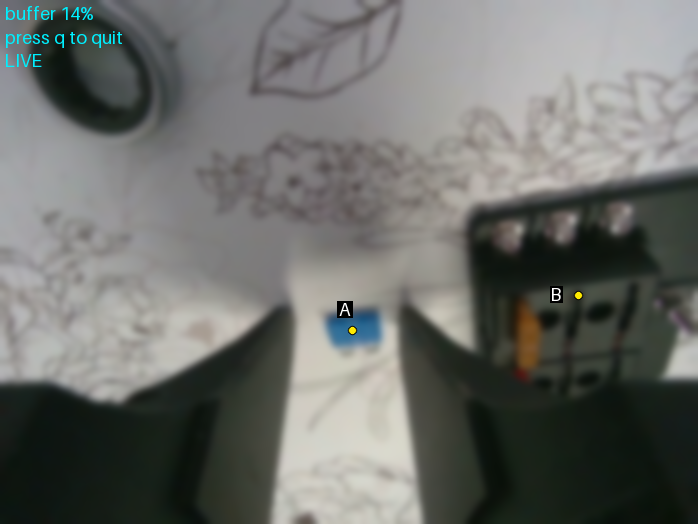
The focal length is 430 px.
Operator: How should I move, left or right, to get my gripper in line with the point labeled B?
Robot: Right
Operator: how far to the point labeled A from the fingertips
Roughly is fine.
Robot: Around 1 cm
